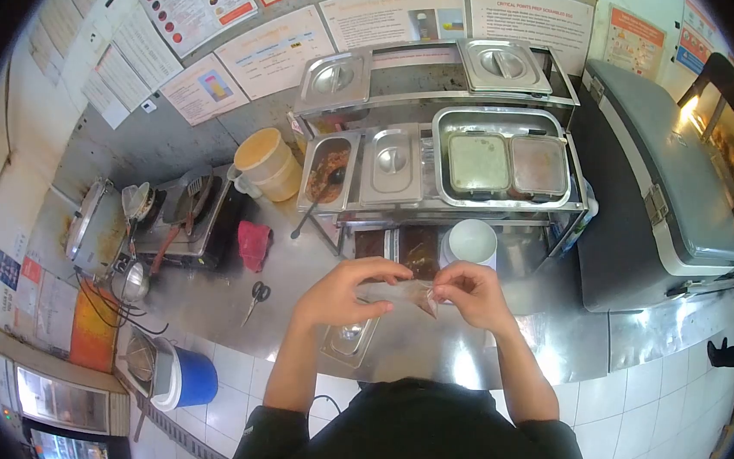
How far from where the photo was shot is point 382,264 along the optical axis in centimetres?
31.6

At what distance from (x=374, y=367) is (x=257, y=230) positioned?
0.540 m

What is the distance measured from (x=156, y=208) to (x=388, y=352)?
121.1 centimetres

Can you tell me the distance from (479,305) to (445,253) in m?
0.305

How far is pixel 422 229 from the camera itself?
25.38 inches

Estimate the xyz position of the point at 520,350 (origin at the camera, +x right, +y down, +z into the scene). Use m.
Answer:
(0.213, 0.166, 0.294)

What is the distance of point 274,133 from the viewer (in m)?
0.709

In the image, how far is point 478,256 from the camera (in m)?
0.558

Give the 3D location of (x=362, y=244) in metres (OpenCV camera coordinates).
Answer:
(-0.012, 0.038, 0.683)

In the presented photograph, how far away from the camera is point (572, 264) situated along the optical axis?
20.42 inches

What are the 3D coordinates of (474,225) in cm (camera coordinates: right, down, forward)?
(23.8, -1.1, 55.3)

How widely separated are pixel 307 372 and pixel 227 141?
83.6cm

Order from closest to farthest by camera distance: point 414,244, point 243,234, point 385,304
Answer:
point 385,304
point 414,244
point 243,234

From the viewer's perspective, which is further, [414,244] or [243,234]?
[243,234]

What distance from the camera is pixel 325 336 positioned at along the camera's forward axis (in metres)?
0.599

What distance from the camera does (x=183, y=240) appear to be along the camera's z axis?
76.8cm

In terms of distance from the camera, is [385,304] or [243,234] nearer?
[385,304]

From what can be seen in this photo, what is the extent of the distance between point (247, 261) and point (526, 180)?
0.744 metres

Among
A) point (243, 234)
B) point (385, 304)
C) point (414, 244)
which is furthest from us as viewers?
point (243, 234)

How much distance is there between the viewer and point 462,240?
0.560 metres

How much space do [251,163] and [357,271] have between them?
552 mm

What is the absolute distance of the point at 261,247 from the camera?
762mm
